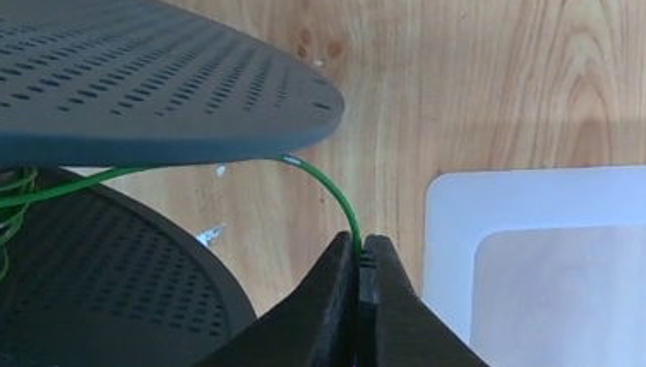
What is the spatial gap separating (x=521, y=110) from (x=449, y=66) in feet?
0.110

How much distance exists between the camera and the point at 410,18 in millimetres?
255

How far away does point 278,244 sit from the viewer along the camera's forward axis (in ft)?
0.906

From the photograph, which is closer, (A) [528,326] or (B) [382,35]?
(B) [382,35]

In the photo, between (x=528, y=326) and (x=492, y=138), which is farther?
(x=528, y=326)

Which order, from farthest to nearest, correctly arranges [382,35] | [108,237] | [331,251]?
1. [382,35]
2. [108,237]
3. [331,251]

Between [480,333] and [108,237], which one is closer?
[108,237]

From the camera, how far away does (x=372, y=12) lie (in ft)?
0.831

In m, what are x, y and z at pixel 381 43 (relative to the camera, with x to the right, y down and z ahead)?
(0.021, -0.049, 0.257)

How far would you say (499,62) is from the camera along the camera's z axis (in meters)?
0.264

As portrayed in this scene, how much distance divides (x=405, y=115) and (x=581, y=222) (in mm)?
86

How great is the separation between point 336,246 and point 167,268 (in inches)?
2.98

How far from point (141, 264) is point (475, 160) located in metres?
0.133

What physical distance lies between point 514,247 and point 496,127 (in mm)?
50

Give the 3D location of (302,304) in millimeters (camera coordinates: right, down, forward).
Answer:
(-3, 17, 106)

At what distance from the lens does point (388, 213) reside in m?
0.277

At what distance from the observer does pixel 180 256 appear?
0.208 metres

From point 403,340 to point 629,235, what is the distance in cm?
23.1

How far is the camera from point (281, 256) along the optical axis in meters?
0.278

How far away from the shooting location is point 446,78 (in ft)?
0.864

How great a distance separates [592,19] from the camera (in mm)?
263

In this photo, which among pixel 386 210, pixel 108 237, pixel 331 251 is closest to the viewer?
pixel 331 251

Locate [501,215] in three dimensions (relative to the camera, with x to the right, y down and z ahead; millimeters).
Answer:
(69, 12, 281)
